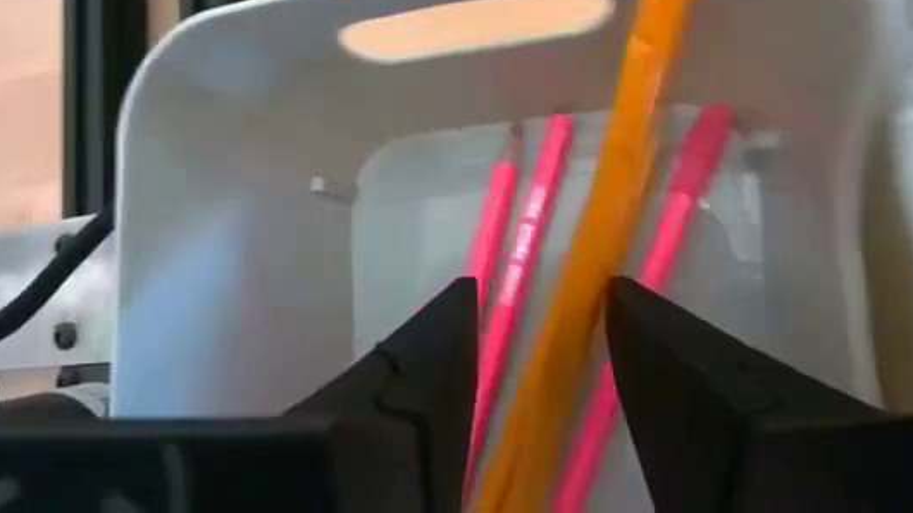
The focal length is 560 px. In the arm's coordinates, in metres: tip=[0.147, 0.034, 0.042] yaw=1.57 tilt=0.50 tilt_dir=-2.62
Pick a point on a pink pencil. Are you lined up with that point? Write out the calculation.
Pink pencil: pixel (705, 142)
Spot straight below the gripper: (578, 289)
Offset right in the image ≈ 0.035 m
Offset up in the image ≈ 0.039 m
Image right, in the arm's axes = (cos(yaw), sin(yaw)) = (cos(1.57), sin(1.57)) = (0.001, 1.000)
Image up, in the arm's axes = (-sin(yaw), cos(yaw)) = (-1.000, 0.001)
Move = offset right × image right + offset up × image up = 0.035 × (0.001, 1.000) + 0.039 × (-1.000, 0.001) = (-0.039, 0.035) m
New position = tip + move = (0.147, 0.034) + (-0.039, 0.035) = (0.108, 0.069) m
Length of the move = √((-0.039)² + 0.035²) = 0.052 m
Lined up (within 0.02 m)? 0.052 ≥ 0.02, so no
